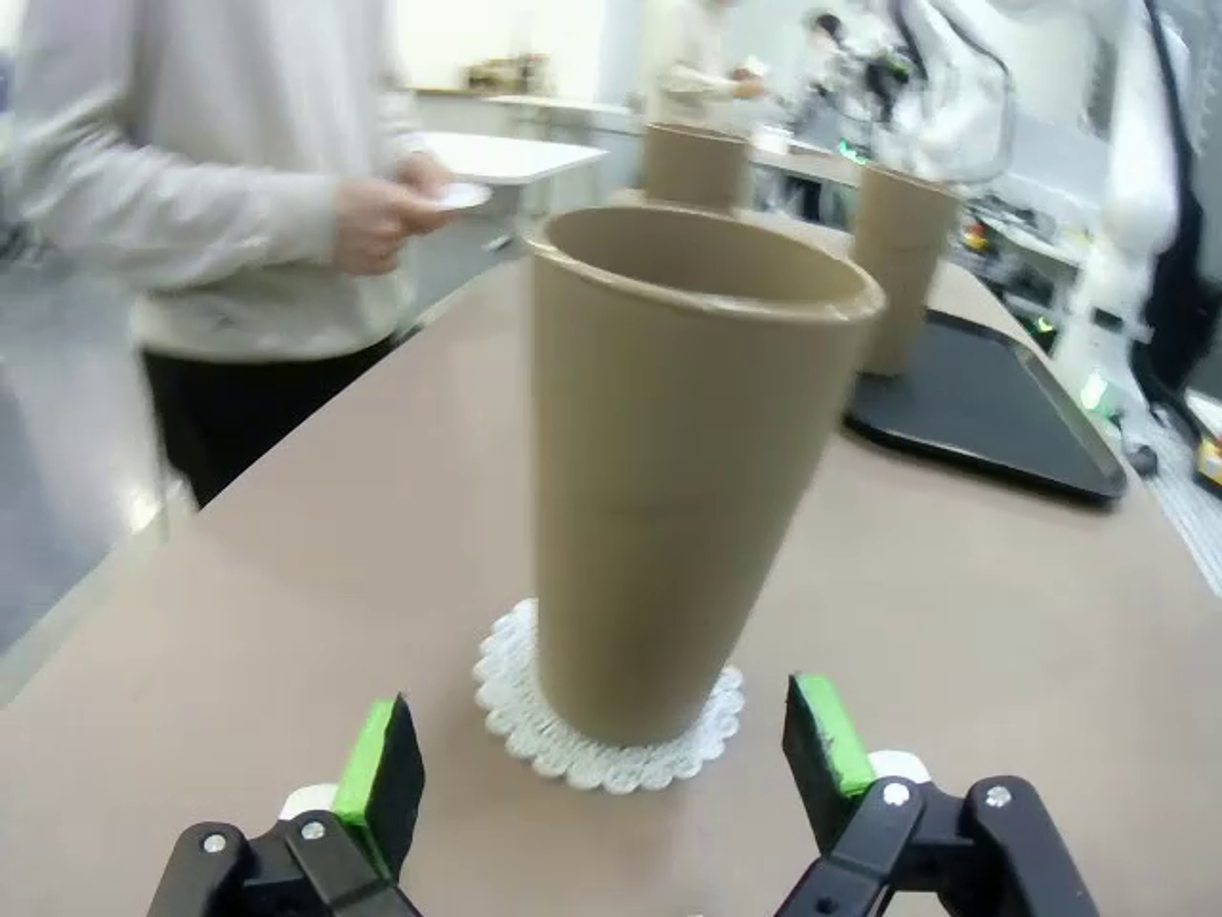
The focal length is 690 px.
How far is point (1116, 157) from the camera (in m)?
0.680
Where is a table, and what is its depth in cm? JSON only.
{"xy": [289, 572], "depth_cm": 25.9}
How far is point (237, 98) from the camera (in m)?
0.445
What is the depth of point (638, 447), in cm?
14.8
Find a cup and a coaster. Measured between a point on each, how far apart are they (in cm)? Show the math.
Cup: at (678, 495), depth ≈ 15.3 cm
Coaster: at (510, 692), depth ≈ 22.7 cm
Offset across the image ≈ 8.4 cm
Depth offset = 22.7 − 15.3 = 7.4 cm
Distance = √(offset across the image² + depth offset²) = √(8.4² + 7.4²) = 11.2 cm
